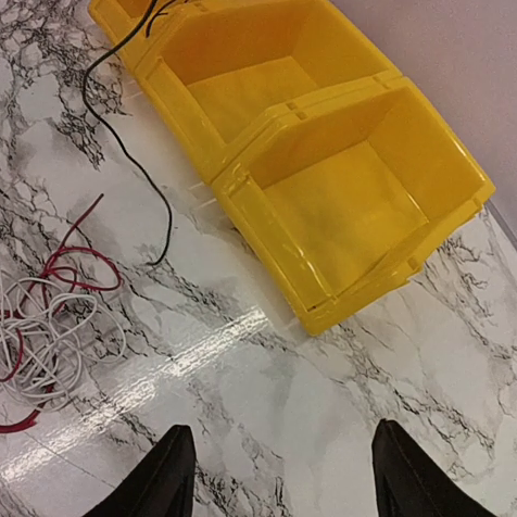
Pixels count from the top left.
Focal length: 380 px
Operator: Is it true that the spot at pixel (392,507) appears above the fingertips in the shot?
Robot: No.
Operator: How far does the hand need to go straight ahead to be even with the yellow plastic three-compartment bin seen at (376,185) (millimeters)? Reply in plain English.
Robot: Projected onto the approach axis, the distance from the fingertips to the yellow plastic three-compartment bin seen at (376,185) comes to 253 millimeters.
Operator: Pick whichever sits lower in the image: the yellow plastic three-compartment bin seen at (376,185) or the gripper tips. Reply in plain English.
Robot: The gripper tips are lower in the image.
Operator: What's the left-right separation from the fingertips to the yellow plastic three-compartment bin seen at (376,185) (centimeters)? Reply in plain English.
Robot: Laterally, the yellow plastic three-compartment bin seen at (376,185) lies away from the gripper tips by 8.4 centimeters to the right.
